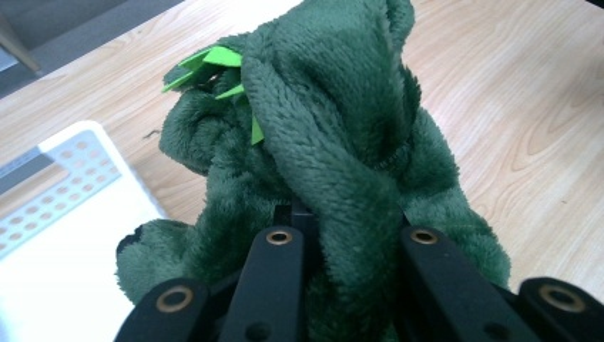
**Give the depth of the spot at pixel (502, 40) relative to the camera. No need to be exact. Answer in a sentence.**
Relative to the camera, the spot at pixel (502, 40) sits at a depth of 38 cm.

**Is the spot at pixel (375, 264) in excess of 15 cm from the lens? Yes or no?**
no

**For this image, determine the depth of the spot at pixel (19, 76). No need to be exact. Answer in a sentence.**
From the lens, the spot at pixel (19, 76) is about 114 cm away.

